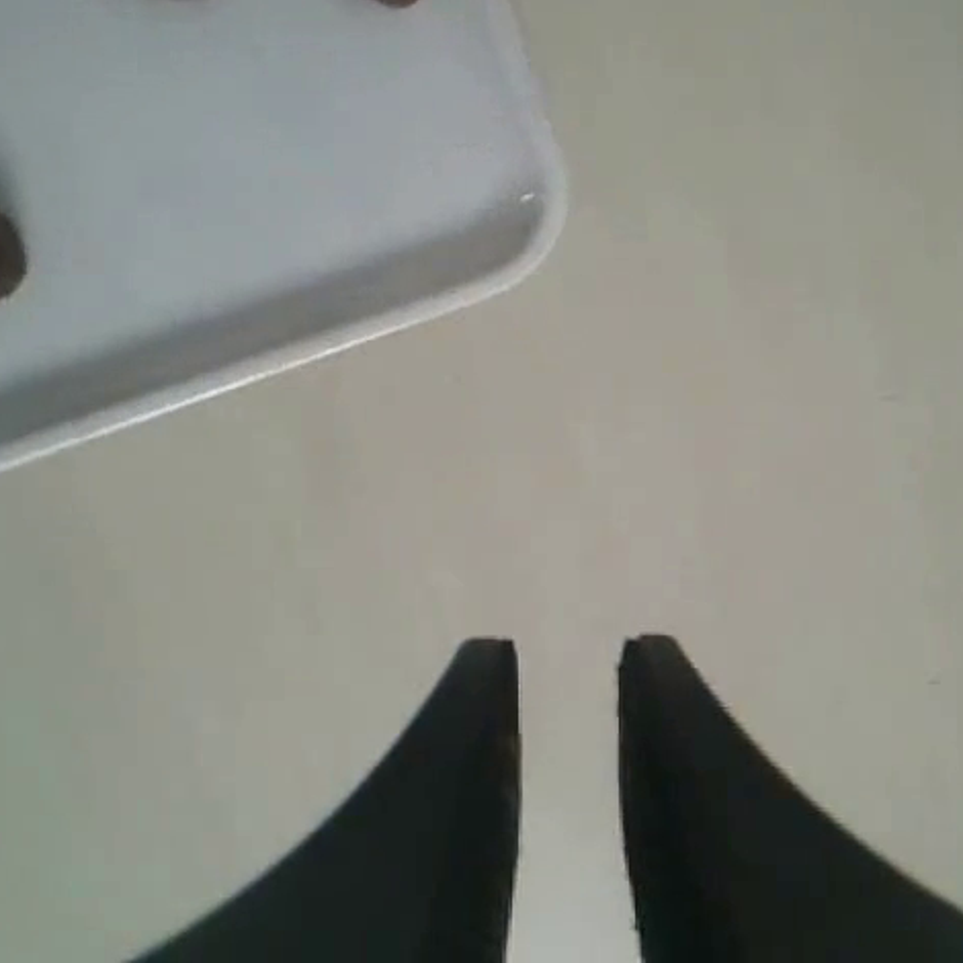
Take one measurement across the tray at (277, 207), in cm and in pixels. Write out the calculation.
Real size ≈ 13.6 cm
Edge pixels: (21, 241), (554, 241)
Size in the image = 554 - 21 = 533 px
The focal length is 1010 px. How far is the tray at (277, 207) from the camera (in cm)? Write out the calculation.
Depth = focal length * real size / size in the image = 1010 * 13.6 / 533 = 25.8 cm
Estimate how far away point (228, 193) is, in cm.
26.7
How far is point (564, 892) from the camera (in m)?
0.34
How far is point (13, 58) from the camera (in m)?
0.25
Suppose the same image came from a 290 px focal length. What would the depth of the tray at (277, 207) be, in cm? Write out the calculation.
Depth = focal length * real size / size in the image = 290 * 13.6 / 533 = 7.4 cm
